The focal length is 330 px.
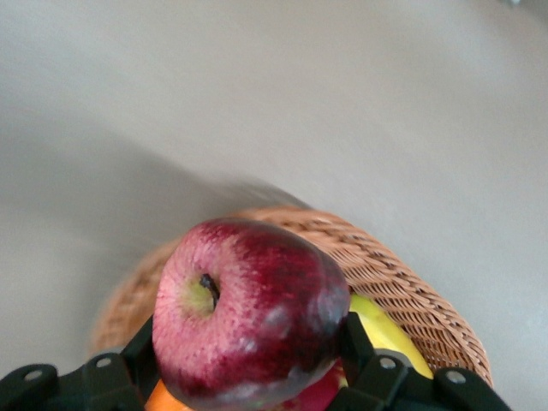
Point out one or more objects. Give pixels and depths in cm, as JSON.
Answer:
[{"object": "apple", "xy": [248, 313], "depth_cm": 10.5}]

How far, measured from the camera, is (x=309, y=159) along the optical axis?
0.905 ft

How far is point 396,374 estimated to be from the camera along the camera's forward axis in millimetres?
103

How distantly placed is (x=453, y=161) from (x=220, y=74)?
0.731 ft

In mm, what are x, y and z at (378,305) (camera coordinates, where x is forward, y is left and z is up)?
(291, -89, -84)

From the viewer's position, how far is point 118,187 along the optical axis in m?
0.247

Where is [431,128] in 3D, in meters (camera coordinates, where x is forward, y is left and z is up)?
(0.297, -0.139, 0.072)

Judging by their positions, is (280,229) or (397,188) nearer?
(280,229)

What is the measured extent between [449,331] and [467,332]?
0.012 m

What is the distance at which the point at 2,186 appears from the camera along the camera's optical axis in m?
0.230

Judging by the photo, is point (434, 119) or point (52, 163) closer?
point (52, 163)

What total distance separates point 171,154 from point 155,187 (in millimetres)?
28

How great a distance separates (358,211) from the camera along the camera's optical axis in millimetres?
295

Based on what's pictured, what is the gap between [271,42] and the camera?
0.828 feet

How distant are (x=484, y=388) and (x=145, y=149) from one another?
23.8 cm

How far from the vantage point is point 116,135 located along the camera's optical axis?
0.240 m

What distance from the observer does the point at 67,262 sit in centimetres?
24.8

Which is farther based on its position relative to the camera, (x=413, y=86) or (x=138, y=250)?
(x=413, y=86)
